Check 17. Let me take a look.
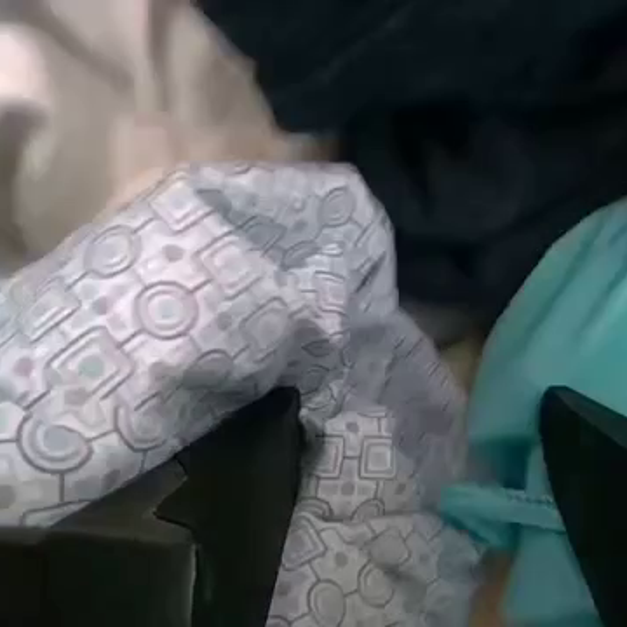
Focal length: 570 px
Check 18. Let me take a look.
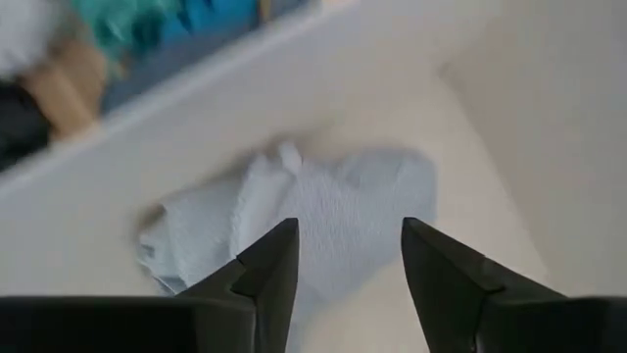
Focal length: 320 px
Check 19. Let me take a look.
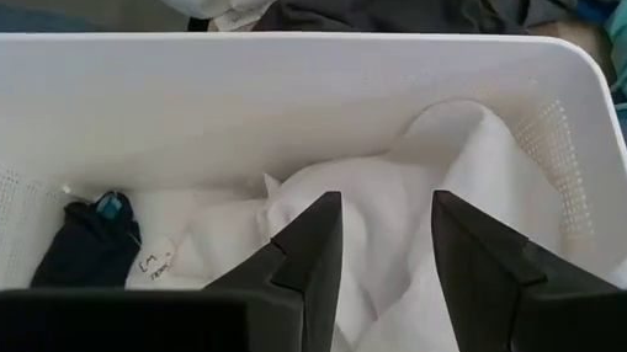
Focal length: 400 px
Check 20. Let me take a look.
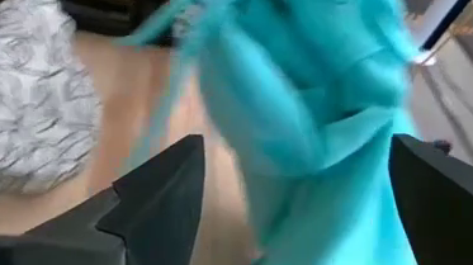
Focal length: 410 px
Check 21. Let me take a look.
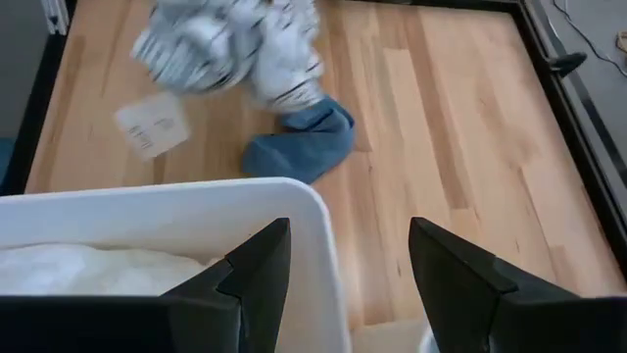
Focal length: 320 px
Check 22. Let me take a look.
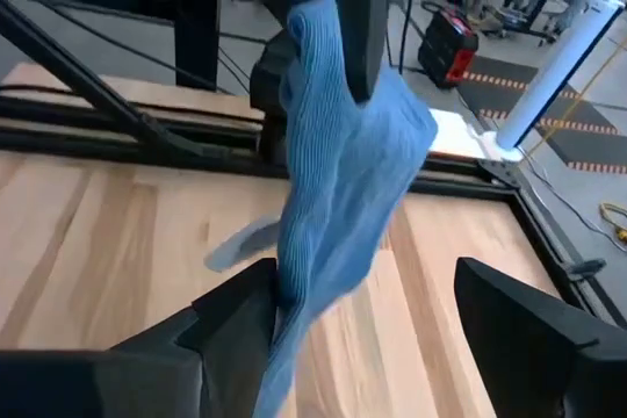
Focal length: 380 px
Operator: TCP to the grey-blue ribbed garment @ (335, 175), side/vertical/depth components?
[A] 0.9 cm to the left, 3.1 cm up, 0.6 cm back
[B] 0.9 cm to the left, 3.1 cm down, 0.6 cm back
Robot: [A] 0.9 cm to the left, 3.1 cm up, 0.6 cm back
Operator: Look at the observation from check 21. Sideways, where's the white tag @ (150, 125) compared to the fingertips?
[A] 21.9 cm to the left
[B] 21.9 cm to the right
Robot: [A] 21.9 cm to the left
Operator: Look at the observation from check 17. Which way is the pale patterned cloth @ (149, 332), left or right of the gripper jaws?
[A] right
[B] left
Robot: [B] left
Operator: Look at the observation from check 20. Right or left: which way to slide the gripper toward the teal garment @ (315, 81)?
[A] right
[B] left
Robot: [A] right
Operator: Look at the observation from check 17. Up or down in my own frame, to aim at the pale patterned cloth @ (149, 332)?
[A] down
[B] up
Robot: [B] up
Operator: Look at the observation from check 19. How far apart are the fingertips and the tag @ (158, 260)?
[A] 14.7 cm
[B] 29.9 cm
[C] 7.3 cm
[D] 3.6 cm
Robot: [B] 29.9 cm
